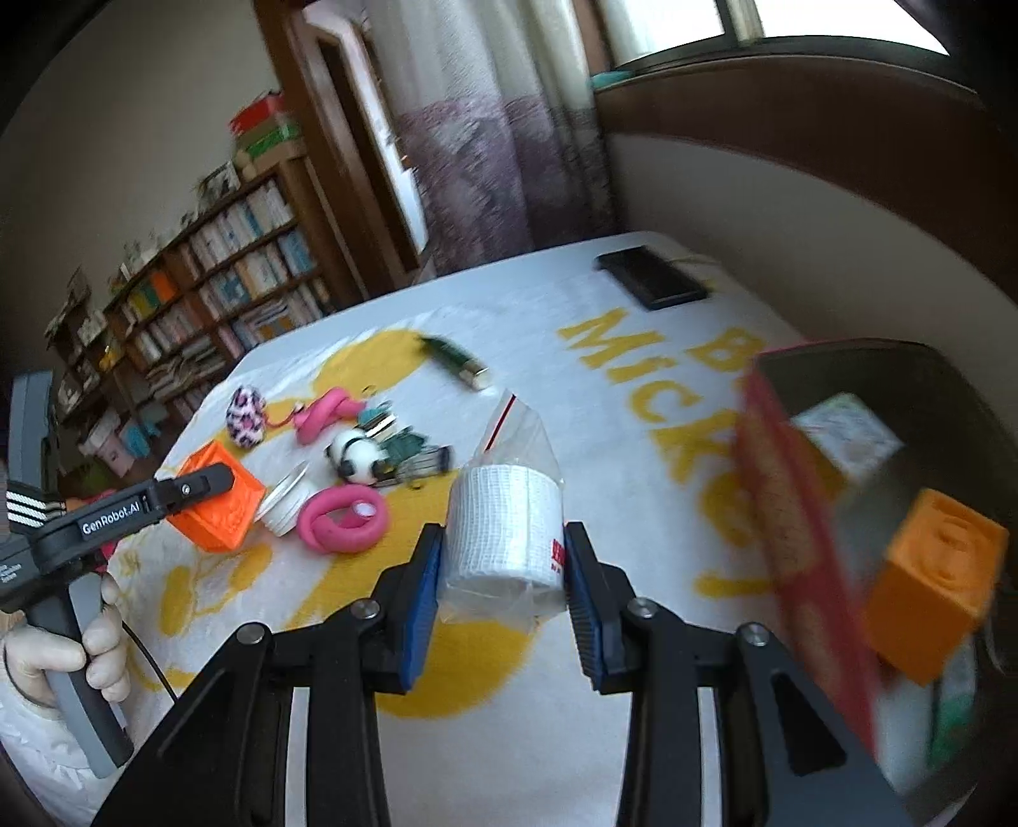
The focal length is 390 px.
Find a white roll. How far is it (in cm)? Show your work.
Location: (503, 523)
Edge pixels: (445, 540), (561, 549)
Size in pixels = √((561 − 445)² + (549 − 540)²) = 116 px
Actual size ≈ 3.2 cm
Depth = focal length × actual size ÷ size in pixels = 390 × 3.2 ÷ 116 = 10.8 cm
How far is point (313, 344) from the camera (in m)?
0.532
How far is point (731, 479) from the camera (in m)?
0.191
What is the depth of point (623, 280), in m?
0.392
